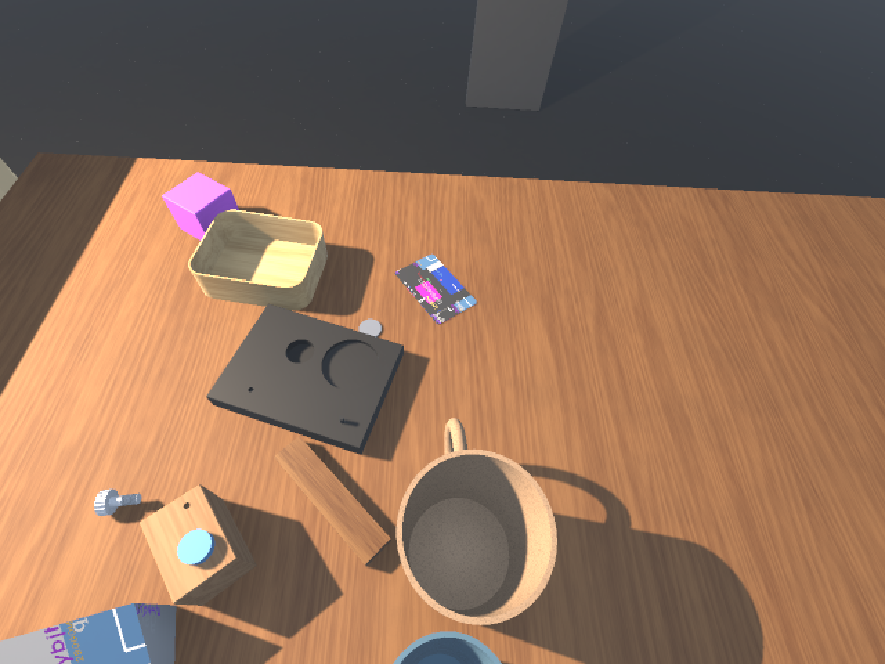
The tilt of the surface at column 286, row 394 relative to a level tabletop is 0°.
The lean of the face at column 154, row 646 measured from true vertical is 0°.
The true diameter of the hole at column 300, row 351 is 2.6 cm.
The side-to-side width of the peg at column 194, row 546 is 2.1 cm.
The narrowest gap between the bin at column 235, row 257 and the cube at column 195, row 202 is 0.7 cm.
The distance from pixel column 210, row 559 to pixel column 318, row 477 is 9.2 cm.
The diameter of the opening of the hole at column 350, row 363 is 5.4 cm.
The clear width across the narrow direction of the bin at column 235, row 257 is 9.0 cm.
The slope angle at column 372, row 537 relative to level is 0°.
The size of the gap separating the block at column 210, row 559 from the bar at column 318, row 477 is 4.9 cm.
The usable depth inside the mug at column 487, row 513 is 10.3 cm.
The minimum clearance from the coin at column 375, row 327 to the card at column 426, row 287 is 5.0 cm.
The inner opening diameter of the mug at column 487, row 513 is 8.9 cm.
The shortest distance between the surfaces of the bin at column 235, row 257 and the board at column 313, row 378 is 0.8 cm.
